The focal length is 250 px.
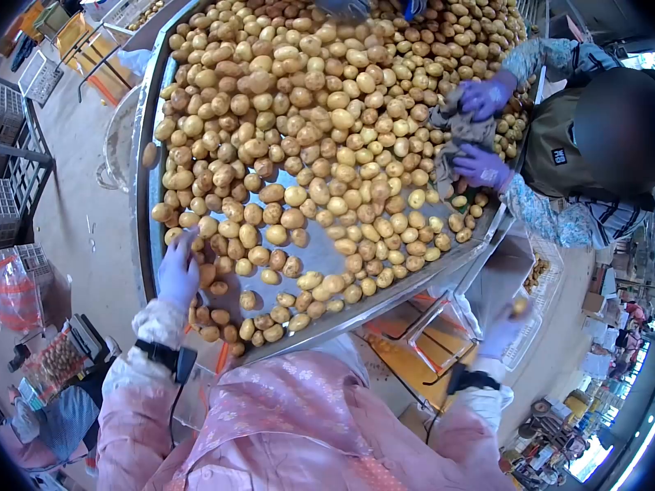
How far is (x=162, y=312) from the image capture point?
0.332 meters

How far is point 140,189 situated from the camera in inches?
16.36

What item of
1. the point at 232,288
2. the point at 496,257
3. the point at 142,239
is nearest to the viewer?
the point at 142,239

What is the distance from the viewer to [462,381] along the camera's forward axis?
0.387 m

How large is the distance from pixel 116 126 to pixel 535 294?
83.45 inches

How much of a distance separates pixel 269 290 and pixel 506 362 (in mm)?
1386

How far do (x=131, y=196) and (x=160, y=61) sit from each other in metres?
0.327

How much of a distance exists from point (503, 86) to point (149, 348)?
2.743ft

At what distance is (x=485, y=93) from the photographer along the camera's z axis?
37.5 centimetres

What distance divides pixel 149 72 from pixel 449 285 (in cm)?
102.3

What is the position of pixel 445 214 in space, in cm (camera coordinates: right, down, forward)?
(29.9, -7.8, 58.8)

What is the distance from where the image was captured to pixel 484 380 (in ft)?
1.203

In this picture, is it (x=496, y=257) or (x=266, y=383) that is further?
(x=496, y=257)

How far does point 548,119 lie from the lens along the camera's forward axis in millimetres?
372

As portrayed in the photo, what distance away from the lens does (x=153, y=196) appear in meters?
0.442

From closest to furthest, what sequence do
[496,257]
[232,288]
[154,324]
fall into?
[154,324] < [232,288] < [496,257]

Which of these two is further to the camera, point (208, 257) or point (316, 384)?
point (208, 257)

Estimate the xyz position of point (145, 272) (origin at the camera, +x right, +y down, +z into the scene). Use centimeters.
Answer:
(-39.2, 5.9, 43.9)

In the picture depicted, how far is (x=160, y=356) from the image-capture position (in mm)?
303

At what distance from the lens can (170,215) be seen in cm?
44.8

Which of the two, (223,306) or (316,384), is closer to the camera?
(316,384)

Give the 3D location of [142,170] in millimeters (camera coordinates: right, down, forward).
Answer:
(-395, -159, 411)

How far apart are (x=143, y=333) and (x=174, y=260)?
5.54 inches
